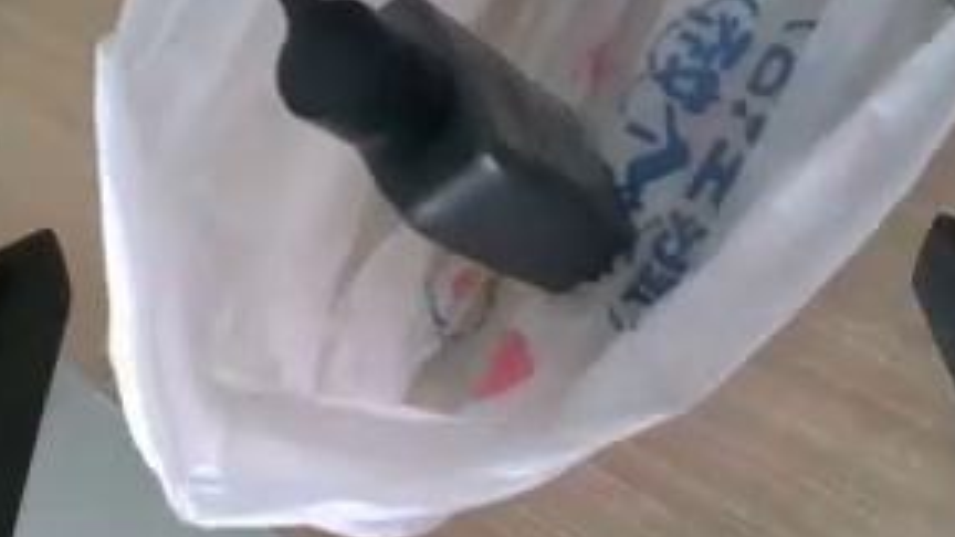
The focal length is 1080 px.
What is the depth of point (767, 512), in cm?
31.2
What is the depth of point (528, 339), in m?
0.35
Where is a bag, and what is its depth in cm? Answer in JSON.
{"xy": [336, 435], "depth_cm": 30.8}
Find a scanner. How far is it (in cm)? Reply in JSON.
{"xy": [502, 164], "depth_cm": 27.1}
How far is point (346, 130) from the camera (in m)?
0.26
